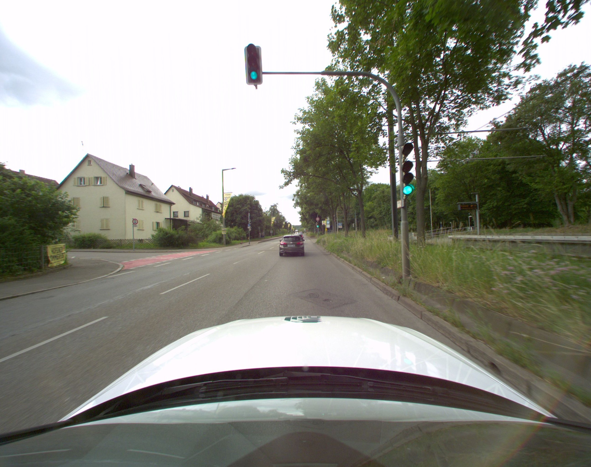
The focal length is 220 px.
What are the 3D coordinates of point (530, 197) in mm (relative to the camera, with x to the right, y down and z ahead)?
(24059, -3535, 23090)

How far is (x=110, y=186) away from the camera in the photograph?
28469 mm

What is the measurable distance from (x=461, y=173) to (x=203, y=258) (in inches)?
1077

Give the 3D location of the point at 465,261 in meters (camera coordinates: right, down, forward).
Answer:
(3.27, 0.57, 4.37)

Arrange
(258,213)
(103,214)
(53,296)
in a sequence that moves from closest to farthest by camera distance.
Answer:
(53,296), (103,214), (258,213)

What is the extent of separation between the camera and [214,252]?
20.9 metres

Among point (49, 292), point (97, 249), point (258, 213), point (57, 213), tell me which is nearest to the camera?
point (49, 292)

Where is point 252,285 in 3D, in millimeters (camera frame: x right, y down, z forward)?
(-1430, 1588, 6680)

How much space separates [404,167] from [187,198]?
2006 inches

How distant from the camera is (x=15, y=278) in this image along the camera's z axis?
8.41m

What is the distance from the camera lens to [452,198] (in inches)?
1039

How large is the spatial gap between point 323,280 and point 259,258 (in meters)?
7.86

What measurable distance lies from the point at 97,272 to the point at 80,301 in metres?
6.40

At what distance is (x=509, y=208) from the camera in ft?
73.5

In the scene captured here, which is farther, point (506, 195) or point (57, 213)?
point (506, 195)

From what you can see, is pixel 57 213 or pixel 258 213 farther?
pixel 258 213

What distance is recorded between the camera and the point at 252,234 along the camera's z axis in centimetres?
5795

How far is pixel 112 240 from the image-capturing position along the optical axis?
28416 mm

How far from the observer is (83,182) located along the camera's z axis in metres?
28.8

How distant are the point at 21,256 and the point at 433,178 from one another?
45281 mm

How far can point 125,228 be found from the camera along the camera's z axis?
28592 mm

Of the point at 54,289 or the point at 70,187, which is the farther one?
the point at 70,187

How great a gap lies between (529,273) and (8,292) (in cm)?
1236
